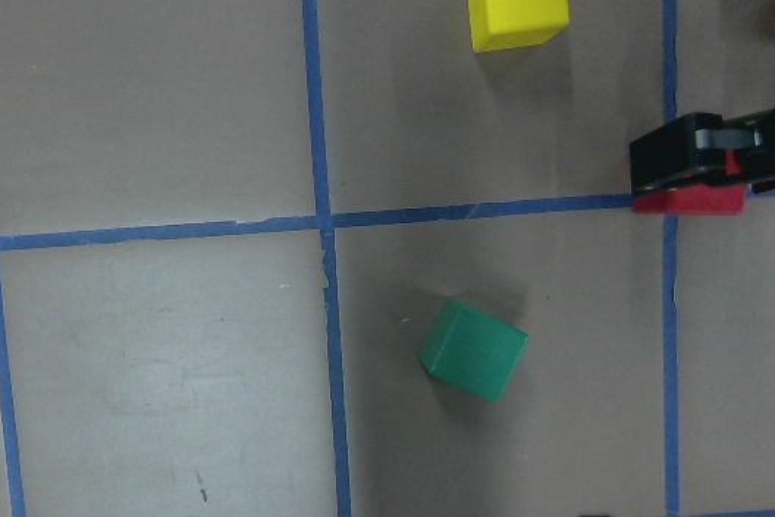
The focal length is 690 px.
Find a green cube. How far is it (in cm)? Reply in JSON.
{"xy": [473, 353], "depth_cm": 44.0}
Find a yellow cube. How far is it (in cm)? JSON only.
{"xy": [518, 2], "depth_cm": 41.1}
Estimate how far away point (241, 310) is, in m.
0.483
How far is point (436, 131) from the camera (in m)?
0.462
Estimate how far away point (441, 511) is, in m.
0.507
